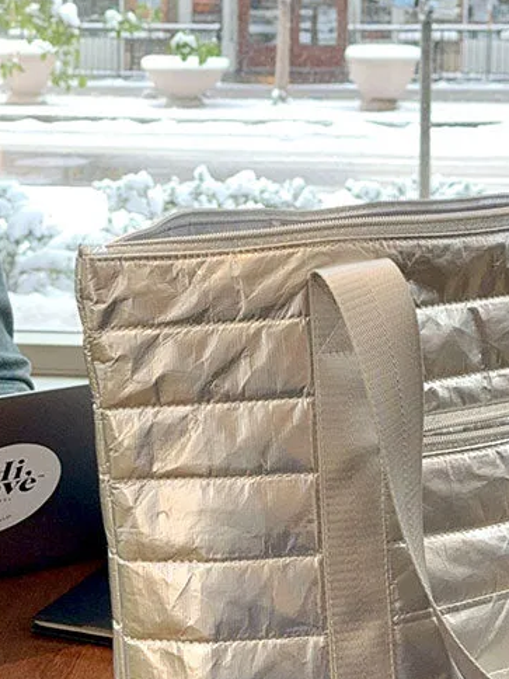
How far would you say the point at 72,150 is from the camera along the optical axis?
3.00 meters

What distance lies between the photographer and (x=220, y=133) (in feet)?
9.84

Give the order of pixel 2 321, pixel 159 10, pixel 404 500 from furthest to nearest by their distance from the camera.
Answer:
pixel 159 10
pixel 2 321
pixel 404 500

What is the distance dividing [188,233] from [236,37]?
222cm

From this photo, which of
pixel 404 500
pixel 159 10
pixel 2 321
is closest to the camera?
pixel 404 500

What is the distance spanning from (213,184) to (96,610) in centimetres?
193

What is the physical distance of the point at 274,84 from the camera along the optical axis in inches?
117

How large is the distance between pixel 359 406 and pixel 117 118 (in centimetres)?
232

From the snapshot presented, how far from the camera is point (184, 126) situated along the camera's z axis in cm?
300

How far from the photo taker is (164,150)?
3.00 meters

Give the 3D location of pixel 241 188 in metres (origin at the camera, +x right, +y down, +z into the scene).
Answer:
(-0.03, -0.30, 3.02)

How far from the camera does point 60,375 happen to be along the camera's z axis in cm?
300

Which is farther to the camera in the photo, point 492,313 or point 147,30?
point 147,30

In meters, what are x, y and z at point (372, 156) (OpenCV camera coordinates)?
(0.23, -0.36, 2.99)

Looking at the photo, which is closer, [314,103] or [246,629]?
[246,629]

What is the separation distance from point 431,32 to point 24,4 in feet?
2.65

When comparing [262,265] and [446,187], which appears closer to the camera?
[262,265]

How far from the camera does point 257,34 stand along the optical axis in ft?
9.66

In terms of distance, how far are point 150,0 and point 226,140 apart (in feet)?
1.04

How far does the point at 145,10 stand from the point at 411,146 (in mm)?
593

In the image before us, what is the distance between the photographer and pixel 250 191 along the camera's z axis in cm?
301

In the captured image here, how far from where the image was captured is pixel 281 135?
2.99 m

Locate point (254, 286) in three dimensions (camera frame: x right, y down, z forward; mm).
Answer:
(0, -26, 734)
